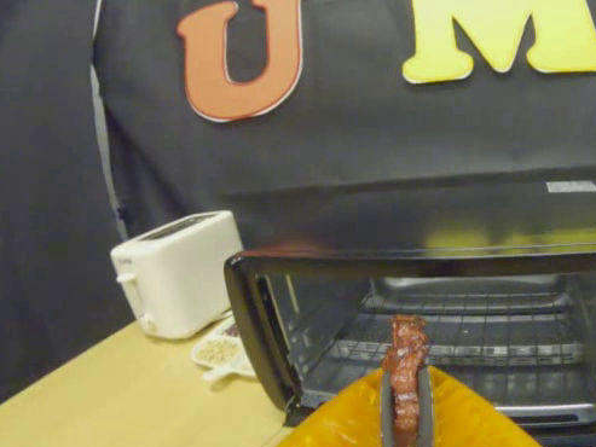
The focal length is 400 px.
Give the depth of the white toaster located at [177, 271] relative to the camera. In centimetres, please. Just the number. 61.1
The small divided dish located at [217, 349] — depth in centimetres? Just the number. 54.1
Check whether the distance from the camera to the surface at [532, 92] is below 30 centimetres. no
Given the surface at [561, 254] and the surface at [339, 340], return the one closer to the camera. surface at [561, 254]
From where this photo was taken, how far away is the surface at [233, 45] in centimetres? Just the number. 66.0
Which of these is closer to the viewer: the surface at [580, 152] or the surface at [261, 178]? surface at [580, 152]
